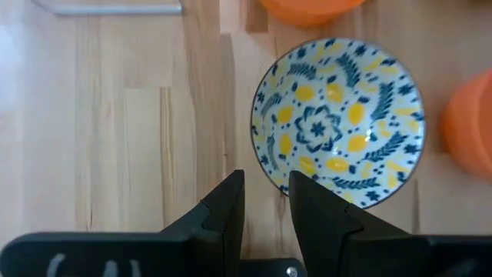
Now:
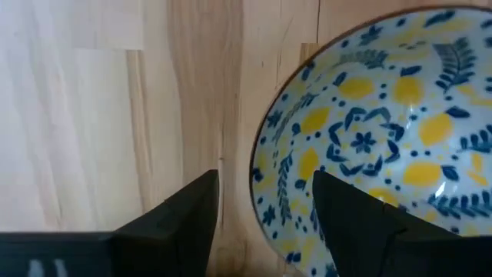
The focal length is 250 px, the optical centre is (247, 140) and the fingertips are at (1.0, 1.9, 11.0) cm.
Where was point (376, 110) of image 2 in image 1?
[320, 107]
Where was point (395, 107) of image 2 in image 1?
[331, 104]
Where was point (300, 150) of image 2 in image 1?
[279, 134]
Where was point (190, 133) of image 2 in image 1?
[202, 139]
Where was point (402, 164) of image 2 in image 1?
[345, 140]
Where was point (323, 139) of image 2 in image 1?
[292, 128]
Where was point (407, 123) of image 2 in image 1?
[340, 113]
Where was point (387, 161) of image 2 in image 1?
[335, 139]
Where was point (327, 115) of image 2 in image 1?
[292, 112]
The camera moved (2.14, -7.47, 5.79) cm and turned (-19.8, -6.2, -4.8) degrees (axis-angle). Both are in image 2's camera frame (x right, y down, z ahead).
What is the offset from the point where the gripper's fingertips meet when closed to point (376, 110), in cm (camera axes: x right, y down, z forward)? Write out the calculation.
Match in image 1: (320, 107)
Lens distortion: small
Corrected for the turn = (320, 107) rotated by (19.8, 6.2, 4.8) degrees = (368, 16)
Shift in y = 16 - 110 = -94 px
Pixels from centre = 16 - 140 = -124 px
Depth = (focal length * move down - pixels from centre * move ahead) / shift = (250 * (-7.47) - (-124) * 5.79) / (-94) = (-1867.5 - (-717.96)) / (-94) = -1149.54 / (-94) = 12.2 cm
Right of the camera = (x - centre x) * depth / focal length = (376 - 247) * 12.2 / 250 = 6.3 cm
Down from the camera = (y - centre y) * depth / focal length = (110 - 140) * 12.2 / 250 = -1.5 cm
Offset = (right, down, depth) - fingertips = (6.3, -1.5, 12.2) - (1.0, 1.9, 11.0) = (5.3, -3.4, 1.2) cm
Between the fingers? no
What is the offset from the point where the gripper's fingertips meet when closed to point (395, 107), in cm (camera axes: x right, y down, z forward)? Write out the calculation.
Match in image 1: (331, 104)
Lens distortion: small
Corrected for the turn = (331, 104) rotated by (19.8, 6.2, 4.8) degrees = (382, 13)
Shift in y = 13 - 107 = -94 px
Pixels from centre = 13 - 140 = -127 px
Depth = (focal length * move down - pixels from centre * move ahead) / shift = (250 * (-7.47) - (-127) * 5.79) / (-94) = (-1867.5 - (-735.33)) / (-94) = -1132.17 / (-94) = 12.0 cm
Right of the camera = (x - centre x) * depth / focal length = (395 - 247) * 12.0 / 250 = 7.1 cm
Down from the camera = (y - centre y) * depth / focal length = (107 - 140) * 12.0 / 250 = -1.6 cm
Offset = (right, down, depth) - fingertips = (7.1, -1.6, 12.0) - (1.0, 1.9, 11.0) = (6.1, -3.5, 1.0) cm
Between the fingers? no
